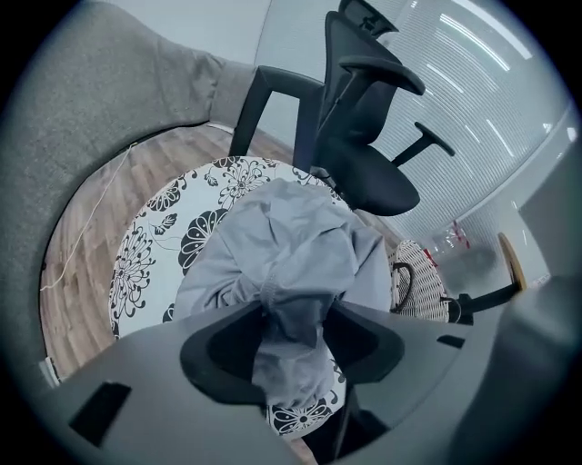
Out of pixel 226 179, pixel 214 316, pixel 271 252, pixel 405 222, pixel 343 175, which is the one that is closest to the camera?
pixel 214 316

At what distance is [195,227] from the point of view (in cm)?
16.4

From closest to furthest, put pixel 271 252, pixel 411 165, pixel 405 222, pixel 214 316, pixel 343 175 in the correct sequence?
pixel 214 316 → pixel 271 252 → pixel 343 175 → pixel 411 165 → pixel 405 222

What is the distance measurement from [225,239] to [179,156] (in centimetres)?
123.3

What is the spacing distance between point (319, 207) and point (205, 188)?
0.176 meters

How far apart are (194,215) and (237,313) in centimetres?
16.4

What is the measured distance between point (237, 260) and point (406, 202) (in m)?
0.624

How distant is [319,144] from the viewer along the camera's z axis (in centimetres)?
44.6

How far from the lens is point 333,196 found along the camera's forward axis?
0.833 ft

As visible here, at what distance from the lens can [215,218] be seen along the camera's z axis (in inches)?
6.99

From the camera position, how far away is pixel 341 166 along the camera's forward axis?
1.282 ft

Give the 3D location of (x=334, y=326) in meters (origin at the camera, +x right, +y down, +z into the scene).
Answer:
(0.027, 0.058, 0.075)

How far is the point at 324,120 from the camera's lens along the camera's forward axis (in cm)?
47.9

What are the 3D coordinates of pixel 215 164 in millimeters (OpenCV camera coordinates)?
(-128, -120, 204)

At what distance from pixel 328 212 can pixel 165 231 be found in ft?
0.696

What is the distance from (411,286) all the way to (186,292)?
358 millimetres

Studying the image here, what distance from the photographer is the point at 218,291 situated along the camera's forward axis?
0.105 meters

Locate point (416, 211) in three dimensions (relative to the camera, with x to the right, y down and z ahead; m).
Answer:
(0.978, -0.184, 0.844)

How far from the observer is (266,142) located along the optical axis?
3.738ft

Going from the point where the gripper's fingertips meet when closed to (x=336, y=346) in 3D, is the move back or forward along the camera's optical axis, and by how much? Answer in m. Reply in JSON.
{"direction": "back", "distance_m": 0.040}

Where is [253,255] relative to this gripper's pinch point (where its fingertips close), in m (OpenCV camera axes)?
(-0.040, -0.035, 0.006)

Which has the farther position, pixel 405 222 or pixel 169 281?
pixel 405 222

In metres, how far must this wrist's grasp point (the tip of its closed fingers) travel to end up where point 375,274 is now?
0.077

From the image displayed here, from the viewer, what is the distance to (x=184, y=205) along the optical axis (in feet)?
0.559

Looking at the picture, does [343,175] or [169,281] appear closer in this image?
[169,281]

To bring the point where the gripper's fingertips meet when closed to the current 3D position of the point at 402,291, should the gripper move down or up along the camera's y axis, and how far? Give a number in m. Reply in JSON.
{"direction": "down", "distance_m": 0.205}

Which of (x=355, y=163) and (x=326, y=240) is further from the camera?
(x=355, y=163)
